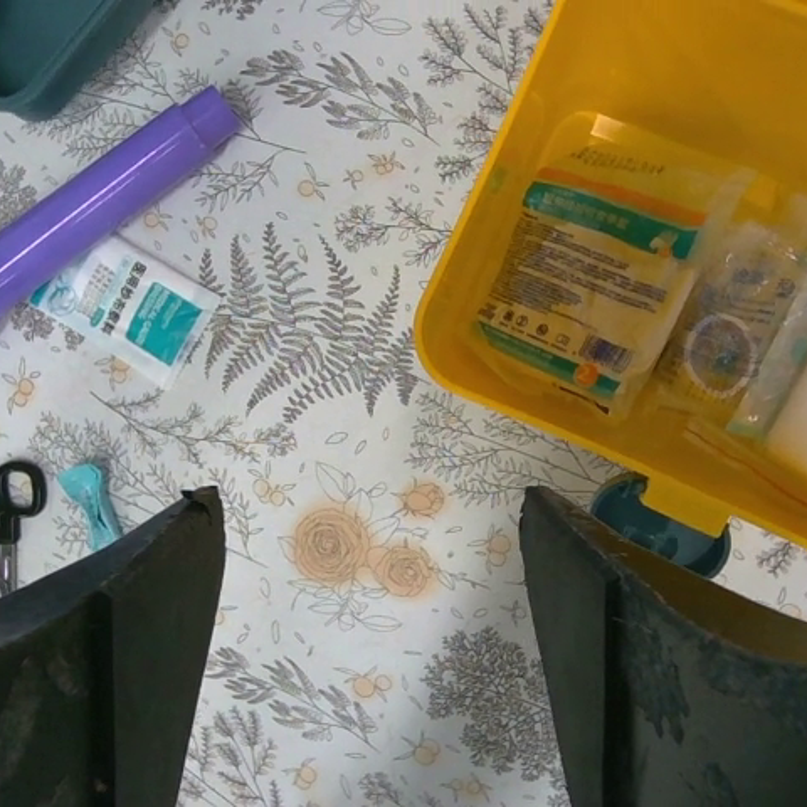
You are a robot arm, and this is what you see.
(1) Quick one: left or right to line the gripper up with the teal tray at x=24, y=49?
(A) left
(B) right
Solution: A
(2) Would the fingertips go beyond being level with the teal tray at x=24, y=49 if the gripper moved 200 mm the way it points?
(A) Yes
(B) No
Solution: B
